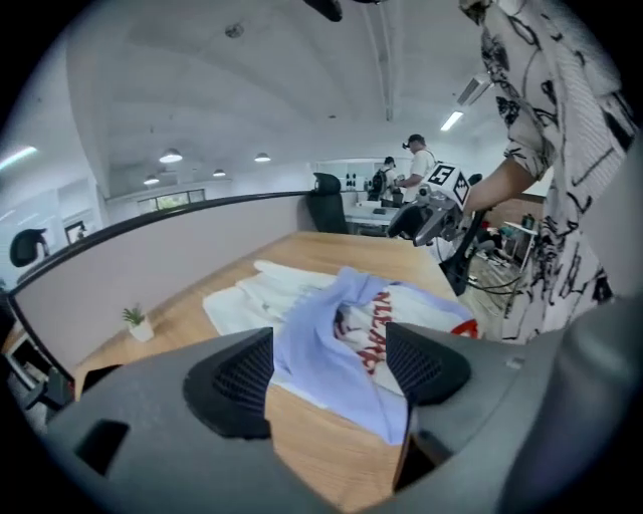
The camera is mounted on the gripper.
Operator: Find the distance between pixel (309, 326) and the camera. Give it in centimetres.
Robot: 27.4 centimetres, roughly.
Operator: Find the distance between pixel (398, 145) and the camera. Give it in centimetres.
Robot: 404.8 centimetres, roughly.
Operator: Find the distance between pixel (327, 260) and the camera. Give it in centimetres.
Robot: 59.5 centimetres, roughly.
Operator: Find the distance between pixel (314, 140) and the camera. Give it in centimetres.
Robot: 459.3 centimetres, roughly.
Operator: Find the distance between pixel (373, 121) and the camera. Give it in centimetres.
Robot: 386.5 centimetres, roughly.
